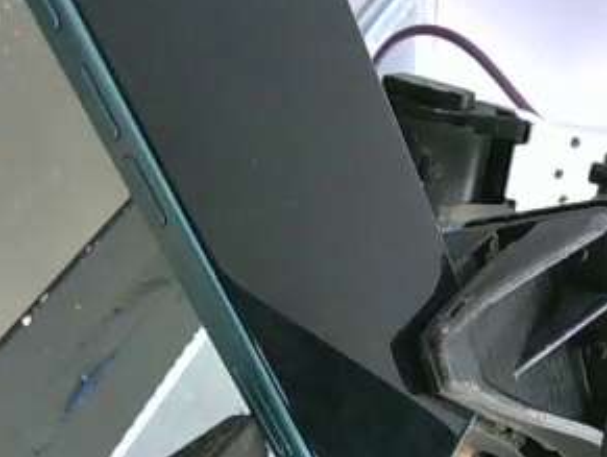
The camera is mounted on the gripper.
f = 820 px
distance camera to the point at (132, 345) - 44.6 cm
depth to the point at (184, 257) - 13.2 cm
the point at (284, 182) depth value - 14.8 cm
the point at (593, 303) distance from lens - 21.4 cm
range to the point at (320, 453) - 14.4 cm
